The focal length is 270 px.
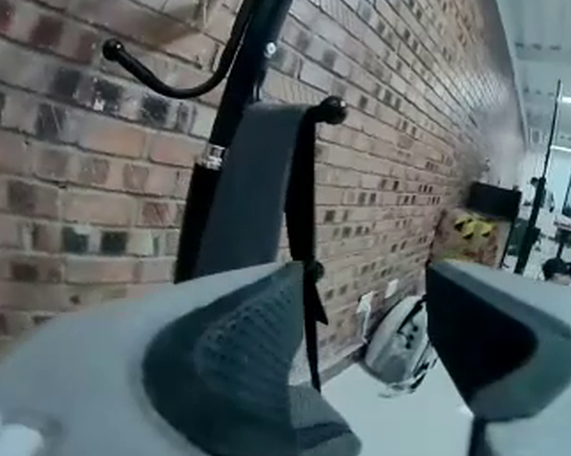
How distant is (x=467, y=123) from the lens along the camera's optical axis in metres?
1.358

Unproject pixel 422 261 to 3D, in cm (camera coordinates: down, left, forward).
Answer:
(25.2, -83.5, 157.9)

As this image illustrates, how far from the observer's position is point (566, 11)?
1.025 m

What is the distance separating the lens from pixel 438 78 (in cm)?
93.1

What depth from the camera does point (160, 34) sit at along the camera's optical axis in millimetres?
367

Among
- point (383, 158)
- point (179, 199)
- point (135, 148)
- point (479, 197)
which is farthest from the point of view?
point (479, 197)

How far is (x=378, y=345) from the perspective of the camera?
1.262 m

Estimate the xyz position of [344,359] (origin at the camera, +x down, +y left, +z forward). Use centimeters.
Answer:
(62.4, -24.4, 126.2)

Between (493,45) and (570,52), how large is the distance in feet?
6.135

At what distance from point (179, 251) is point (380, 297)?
3.858 ft

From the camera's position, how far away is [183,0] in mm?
353

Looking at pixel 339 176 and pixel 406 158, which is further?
pixel 406 158

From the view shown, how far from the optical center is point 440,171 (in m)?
1.291

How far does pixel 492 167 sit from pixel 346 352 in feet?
7.721

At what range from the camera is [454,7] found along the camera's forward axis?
794 mm

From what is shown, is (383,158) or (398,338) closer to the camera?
(383,158)

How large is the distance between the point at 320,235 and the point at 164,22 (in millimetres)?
653

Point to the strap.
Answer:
(254, 192)
